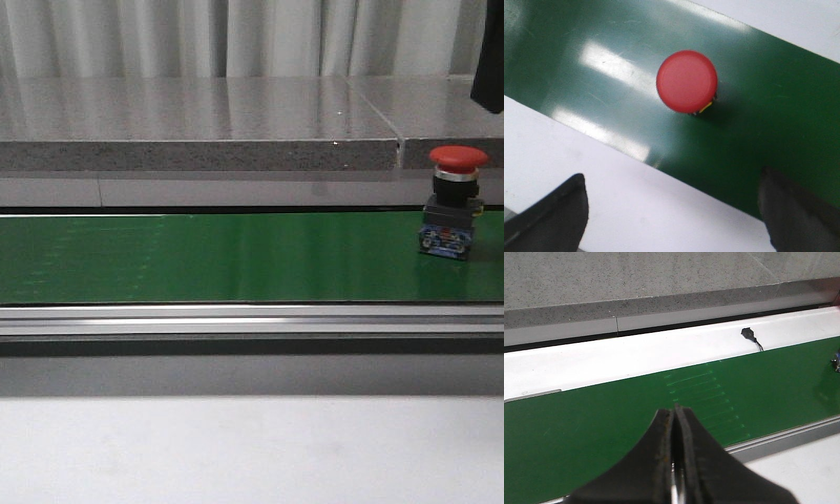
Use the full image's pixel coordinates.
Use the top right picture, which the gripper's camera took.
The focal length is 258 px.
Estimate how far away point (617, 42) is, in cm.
23.7
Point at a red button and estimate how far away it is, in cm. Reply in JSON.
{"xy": [687, 82], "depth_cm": 12.3}
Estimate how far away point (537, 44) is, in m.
0.246
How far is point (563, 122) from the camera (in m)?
0.246
